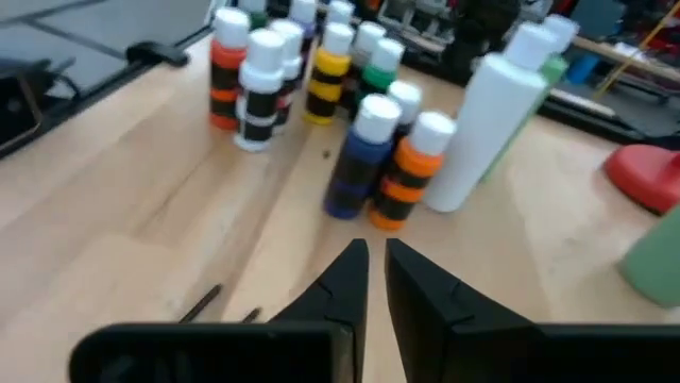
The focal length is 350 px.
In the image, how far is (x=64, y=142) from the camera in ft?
0.858

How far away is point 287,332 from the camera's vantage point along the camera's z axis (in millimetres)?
35

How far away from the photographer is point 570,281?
307 millimetres

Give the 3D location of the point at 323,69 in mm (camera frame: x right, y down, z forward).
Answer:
(-17, -119, 331)

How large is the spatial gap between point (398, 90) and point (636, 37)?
101.04 inches

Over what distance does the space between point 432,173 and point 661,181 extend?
15.46 inches

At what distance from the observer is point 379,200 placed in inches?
10.92

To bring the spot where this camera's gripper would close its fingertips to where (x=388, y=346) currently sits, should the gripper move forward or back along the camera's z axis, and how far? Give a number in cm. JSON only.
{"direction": "forward", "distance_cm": 10.8}

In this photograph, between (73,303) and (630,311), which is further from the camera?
(630,311)

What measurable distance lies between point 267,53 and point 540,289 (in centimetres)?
29.2

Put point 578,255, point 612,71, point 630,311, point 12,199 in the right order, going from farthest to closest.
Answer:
1. point 612,71
2. point 578,255
3. point 630,311
4. point 12,199

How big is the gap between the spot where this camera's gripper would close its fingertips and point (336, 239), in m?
0.160

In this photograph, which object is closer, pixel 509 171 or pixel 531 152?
pixel 509 171

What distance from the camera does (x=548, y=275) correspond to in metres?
0.305

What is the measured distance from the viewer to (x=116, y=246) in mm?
215

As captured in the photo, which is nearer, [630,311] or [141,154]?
[141,154]

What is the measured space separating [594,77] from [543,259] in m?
4.385

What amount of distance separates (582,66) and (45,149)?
4.416 meters

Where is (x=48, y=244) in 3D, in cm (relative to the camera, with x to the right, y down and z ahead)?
(-17.5, 3.0, 20.4)

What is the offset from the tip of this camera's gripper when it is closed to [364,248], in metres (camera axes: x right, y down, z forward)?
(-0.004, -0.003, -0.012)

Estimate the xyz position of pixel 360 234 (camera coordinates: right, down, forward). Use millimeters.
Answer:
(16, 33, 278)

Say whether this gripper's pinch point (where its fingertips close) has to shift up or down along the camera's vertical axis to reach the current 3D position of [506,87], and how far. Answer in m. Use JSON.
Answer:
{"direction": "up", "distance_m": 0.093}

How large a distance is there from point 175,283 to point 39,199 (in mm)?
110

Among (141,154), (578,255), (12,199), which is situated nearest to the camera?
(12,199)

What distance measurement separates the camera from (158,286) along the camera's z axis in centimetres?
20.4

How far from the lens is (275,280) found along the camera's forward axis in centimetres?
22.8

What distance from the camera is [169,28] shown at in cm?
228.0
